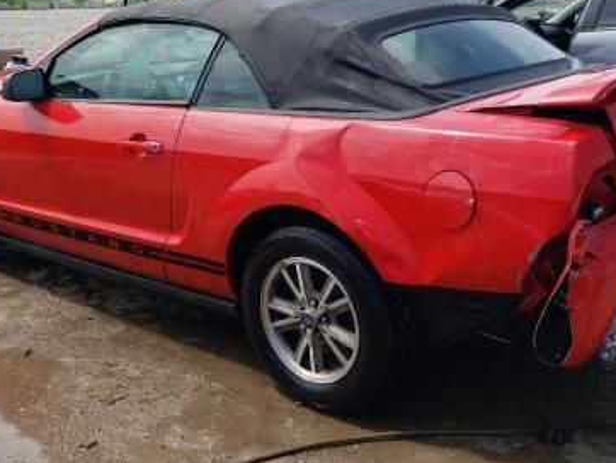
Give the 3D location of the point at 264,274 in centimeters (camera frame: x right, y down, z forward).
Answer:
(-17, 17, 344)

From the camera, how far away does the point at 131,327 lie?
437 centimetres

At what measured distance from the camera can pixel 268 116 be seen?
3419mm

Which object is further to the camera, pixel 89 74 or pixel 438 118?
pixel 89 74

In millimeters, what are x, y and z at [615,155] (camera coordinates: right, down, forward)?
(962, -238, 2780)

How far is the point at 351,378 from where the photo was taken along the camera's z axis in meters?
3.26

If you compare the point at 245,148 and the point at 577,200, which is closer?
the point at 577,200

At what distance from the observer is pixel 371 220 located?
302 cm

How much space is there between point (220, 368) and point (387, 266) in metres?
1.19

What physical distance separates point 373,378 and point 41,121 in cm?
221

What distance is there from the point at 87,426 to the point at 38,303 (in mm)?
1442

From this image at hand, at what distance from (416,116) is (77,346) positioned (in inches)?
80.9

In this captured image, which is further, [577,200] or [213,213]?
[213,213]

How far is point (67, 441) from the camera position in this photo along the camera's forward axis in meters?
3.33

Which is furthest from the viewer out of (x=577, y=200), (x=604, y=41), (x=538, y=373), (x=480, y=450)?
(x=604, y=41)

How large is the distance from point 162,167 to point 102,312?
1.17 meters

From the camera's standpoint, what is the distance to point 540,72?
12.2 ft

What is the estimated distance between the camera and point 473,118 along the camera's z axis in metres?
2.94

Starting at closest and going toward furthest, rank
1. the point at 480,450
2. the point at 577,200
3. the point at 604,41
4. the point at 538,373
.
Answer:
the point at 577,200, the point at 480,450, the point at 538,373, the point at 604,41

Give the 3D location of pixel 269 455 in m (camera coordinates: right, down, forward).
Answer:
(-0.14, 0.79, 3.17)

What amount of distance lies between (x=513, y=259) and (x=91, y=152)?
6.99 feet

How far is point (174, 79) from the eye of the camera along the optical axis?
3.85m

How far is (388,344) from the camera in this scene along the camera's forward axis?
310 cm
